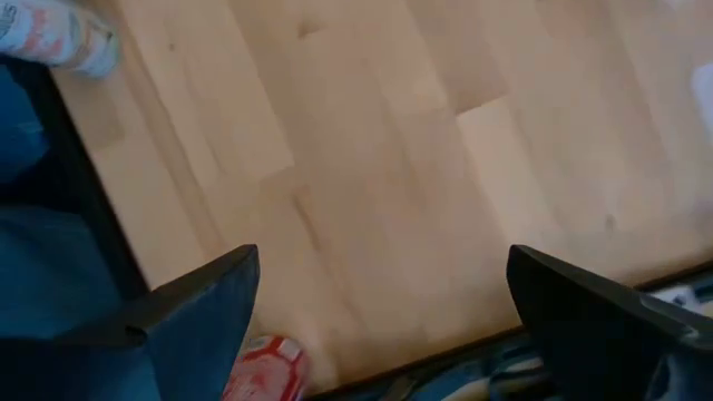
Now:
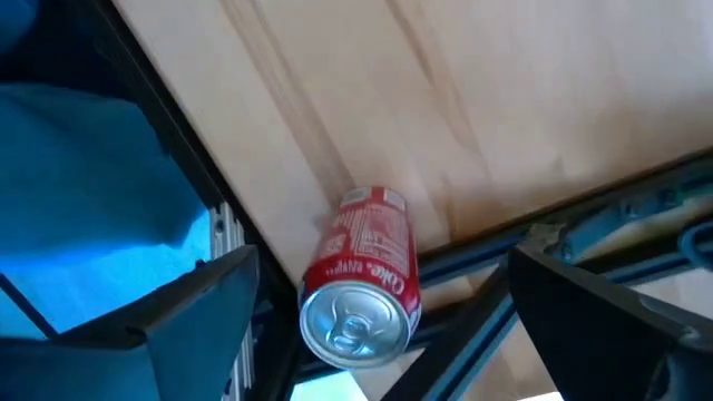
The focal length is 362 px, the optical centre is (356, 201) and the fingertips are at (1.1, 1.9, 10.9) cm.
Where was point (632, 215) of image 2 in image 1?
[467, 377]
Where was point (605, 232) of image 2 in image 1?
[444, 391]
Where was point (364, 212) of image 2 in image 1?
[255, 363]
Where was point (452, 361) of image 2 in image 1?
out of view
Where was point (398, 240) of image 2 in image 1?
[274, 388]
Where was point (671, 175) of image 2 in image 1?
[499, 344]
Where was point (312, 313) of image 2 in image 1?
out of view
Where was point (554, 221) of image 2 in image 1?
[412, 376]
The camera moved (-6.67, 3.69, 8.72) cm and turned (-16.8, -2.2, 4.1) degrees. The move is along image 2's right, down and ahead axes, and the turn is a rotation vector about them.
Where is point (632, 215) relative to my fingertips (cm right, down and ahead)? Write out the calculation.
Match in image 1: (467, 377)
Lens distortion: small
Without the rotation = (467, 377) rotated by (16.8, 2.2, -4.1) degrees = (480, 253)
Disparity in x = 480 - 632 = -152 px
Pixels from centre = 480 - 356 = 124 px
Depth = (focal length * move right - pixels from centre * move ahead) / disparity = (362 * (-6.67) - 124 * 8.72) / (-152) = (-2414.54 - 1081.28) / (-152) = -3495.82 / (-152) = 23.0 cm
Right of the camera ~ 17.8 cm
Down from the camera ~ 0.9 cm
From the fingertips = (right, down, depth) - fingertips = (17.8, 0.9, 23.0) - (1.1, 1.9, 10.9) = (16.7, -1.0, 12.1) cm
Between the fingers? no
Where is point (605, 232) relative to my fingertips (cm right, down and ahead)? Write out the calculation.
Match in image 1: (444, 391)
Lens distortion: small
Without the rotation = (444, 391) rotated by (16.8, 2.2, -4.1) degrees = (458, 266)
Disparity in x = 458 - 605 = -147 px
Pixels from centre = 458 - 356 = 102 px
Depth = (focal length * move right - pixels from centre * move ahead) / disparity = (362 * (-6.67) - 102 * 8.72) / (-147) = (-2414.54 - 889.44) / (-147) = -3303.98 / (-147) = 22.5 cm
Right of the camera ~ 15.7 cm
Down from the camera ~ 1.9 cm
From the fingertips = (right, down, depth) - fingertips = (15.7, 1.9, 22.5) - (1.1, 1.9, 10.9) = (14.6, 0.0, 11.6) cm
Between the fingers? no
